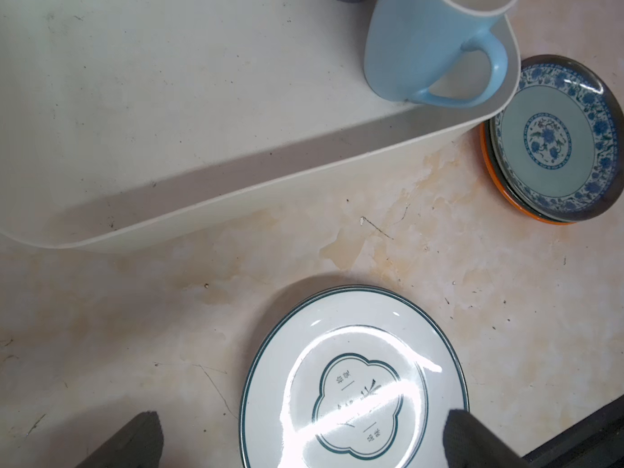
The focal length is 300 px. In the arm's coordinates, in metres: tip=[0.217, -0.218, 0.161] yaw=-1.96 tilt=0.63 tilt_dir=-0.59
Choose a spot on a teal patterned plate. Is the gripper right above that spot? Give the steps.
Teal patterned plate: pixel (558, 132)
Where the gripper would land: (267, 364)
Error right in the picture ~ 0.283 m
Error up in the picture ~ 0.198 m
Picture right, in the arm's axes = (cos(yaw), sin(yaw)) = (cos(-1.96), sin(-1.96)) = (-0.379, -0.925)
Picture up, in the arm's axes = (-sin(yaw), cos(yaw)) = (0.925, -0.379)
Move = error right * picture right + error up * picture up = 0.283 * (-0.379, -0.925) + 0.198 * (0.925, -0.379) = (0.076, -0.337) m
Goal = tip + move = (0.217, -0.218) + (0.076, -0.337) = (0.293, -0.555) m
Length of the move = sqrt(0.076**2 + (-0.337)**2) = 0.345 m
Lined up (within 0.02 m)? 0.345 >= 0.02, so no
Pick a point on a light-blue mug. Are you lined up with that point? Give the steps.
Light-blue mug: pixel (423, 32)
Where the gripper would land: (267, 364)
Error right in the picture ~ 0.098 m
Error up in the picture ~ 0.210 m
Picture right, in the arm's axes = (cos(yaw), sin(yaw)) = (cos(-1.96), sin(-1.96)) = (-0.379, -0.925)
Picture up, in the arm's axes = (-sin(yaw), cos(yaw)) = (0.925, -0.379)
Move = error right * picture right + error up * picture up = 0.098 * (-0.379, -0.925) + 0.210 * (0.925, -0.379) = (0.157, -0.170) m
Goal = tip + move = (0.217, -0.218) + (0.157, -0.170) = (0.374, -0.388) m
Length of the move = sqrt(0.157**2 + (-0.170)**2) = 0.231 m
Lined up (within 0.02 m)? 0.231 >= 0.02, so no
